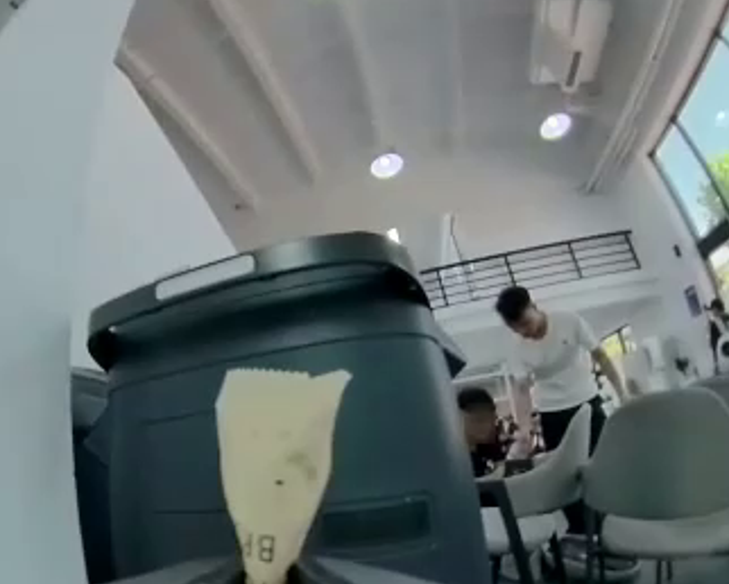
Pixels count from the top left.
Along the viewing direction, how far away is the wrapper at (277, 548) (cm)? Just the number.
7.9
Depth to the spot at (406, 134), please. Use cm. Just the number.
558.4
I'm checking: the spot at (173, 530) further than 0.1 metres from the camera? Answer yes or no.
yes
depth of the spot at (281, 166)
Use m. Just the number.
5.821
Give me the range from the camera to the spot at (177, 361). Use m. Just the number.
0.391
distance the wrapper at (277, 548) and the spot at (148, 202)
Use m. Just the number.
2.498
